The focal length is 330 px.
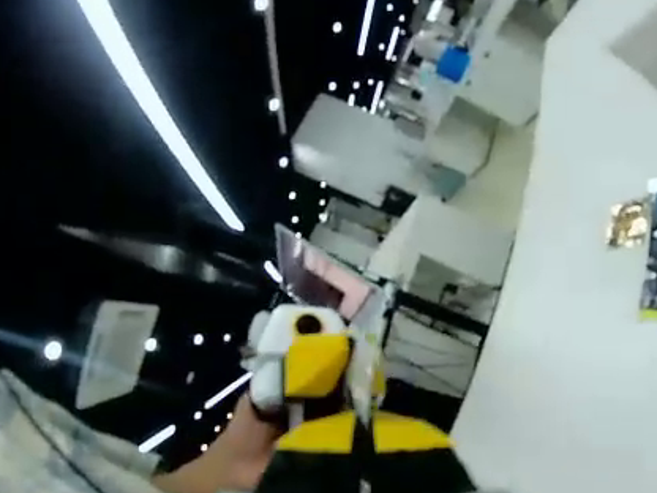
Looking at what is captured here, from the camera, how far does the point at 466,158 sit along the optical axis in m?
3.290

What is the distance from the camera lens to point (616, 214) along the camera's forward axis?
28.5 centimetres

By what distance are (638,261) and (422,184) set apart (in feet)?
14.129

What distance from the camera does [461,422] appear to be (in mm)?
454

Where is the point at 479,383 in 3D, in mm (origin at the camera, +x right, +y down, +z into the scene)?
(243, 223, 467)

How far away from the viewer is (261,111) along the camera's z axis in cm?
395.3

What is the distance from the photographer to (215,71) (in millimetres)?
2788

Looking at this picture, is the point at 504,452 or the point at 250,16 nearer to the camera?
the point at 504,452

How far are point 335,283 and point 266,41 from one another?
10.652 feet

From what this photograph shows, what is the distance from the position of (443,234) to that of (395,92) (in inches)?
145.58

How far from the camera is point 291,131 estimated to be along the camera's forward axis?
486.3 centimetres

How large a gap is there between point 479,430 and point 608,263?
0.300 meters

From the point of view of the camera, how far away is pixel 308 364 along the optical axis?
0.145m

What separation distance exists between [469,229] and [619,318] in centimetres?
186.4

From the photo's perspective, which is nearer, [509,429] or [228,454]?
[228,454]

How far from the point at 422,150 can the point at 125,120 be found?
328.2 cm

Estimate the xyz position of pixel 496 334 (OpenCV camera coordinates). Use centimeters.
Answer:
(27.8, 14.5, 48.6)

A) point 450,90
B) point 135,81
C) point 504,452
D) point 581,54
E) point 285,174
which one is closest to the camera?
point 504,452

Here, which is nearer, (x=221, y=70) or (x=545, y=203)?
(x=545, y=203)

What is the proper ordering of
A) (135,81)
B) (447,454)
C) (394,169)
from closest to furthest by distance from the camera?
(447,454) → (135,81) → (394,169)

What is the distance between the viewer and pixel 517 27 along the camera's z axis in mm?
1863

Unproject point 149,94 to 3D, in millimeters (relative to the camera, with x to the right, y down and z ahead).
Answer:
(-1125, -944, 1669)

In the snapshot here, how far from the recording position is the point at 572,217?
1.274 ft
